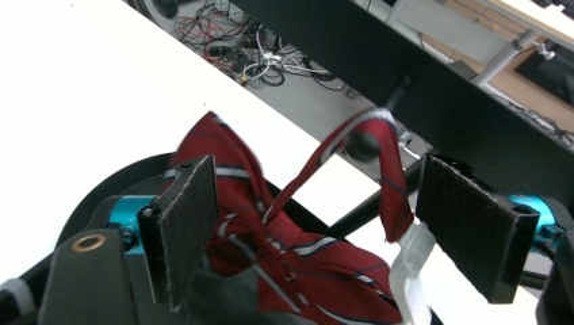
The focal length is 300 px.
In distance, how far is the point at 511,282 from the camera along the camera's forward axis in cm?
6.4

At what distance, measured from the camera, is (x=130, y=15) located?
381 millimetres

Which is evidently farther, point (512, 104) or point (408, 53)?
point (512, 104)

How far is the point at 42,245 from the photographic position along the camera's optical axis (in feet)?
0.64

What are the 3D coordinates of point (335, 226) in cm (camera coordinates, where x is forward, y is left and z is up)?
(20.4, -3.3, -4.5)

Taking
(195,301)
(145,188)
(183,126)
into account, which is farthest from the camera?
(183,126)

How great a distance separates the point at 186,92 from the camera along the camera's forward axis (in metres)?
0.33

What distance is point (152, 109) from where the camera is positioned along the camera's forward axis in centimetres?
28.5

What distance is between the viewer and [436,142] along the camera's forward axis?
10.0 cm

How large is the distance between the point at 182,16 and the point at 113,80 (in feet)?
4.62

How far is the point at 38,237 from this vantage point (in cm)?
19.7

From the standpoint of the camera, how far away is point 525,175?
9.4 cm

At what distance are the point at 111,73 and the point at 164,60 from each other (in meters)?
0.07

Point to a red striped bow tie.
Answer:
(271,229)

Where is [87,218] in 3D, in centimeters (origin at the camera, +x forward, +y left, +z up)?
(19.2, 13.1, -3.7)

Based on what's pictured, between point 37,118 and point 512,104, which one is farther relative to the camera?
point 512,104

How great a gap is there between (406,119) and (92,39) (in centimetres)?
34.8

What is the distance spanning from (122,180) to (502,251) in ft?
0.74
